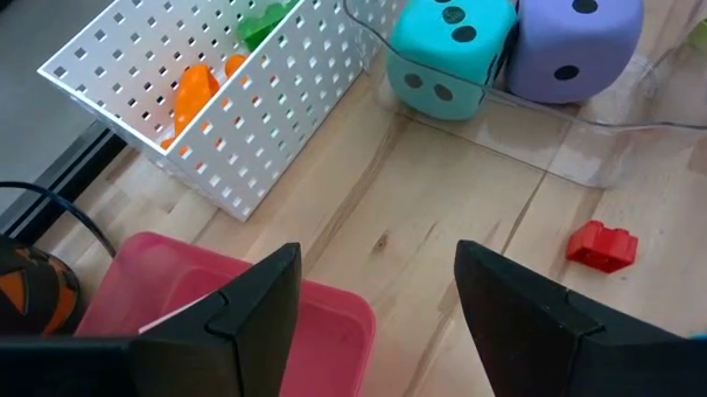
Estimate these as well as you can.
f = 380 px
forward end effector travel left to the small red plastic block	0.13 m
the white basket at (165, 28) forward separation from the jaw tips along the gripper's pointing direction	0.26 m
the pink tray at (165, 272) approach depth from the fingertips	0.17 m
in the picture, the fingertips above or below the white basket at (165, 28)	below
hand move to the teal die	0.07 m to the right, then 0.07 m up, then 0.20 m forward
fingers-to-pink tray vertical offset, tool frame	0.11 m down
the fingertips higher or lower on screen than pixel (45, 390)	higher
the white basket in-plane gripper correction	0.17 m to the left, then 0.08 m up
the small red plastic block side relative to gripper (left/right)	right
